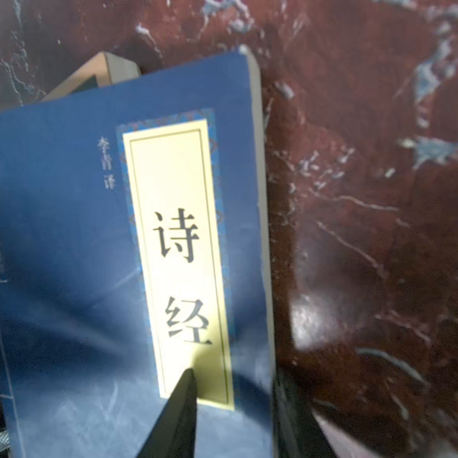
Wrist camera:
shift to point the gripper at the book at <111, 185> (centimeters; count left and down as positive): 4.3, -6.0
camera range to the book at <111, 185> (centimeters): 9.2
